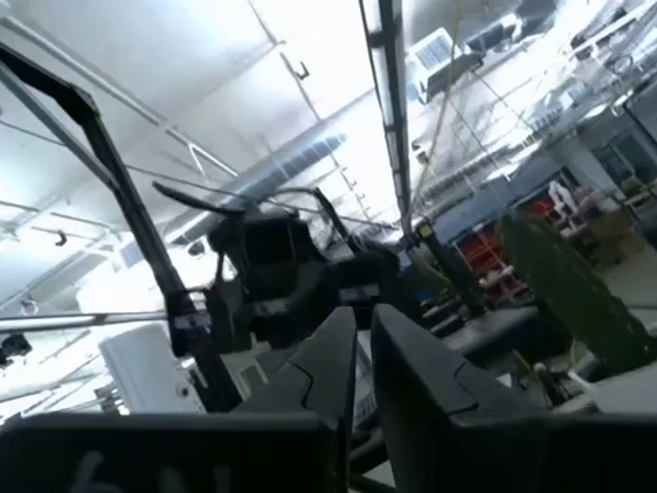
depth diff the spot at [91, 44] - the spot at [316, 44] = -0.73 meters.
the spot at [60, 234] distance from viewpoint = 3.36 meters.
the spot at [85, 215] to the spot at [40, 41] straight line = 1.86 meters.
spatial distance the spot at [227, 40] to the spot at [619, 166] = 4.04 meters.
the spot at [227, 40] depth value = 2.31 meters.
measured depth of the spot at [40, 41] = 1.76 meters.
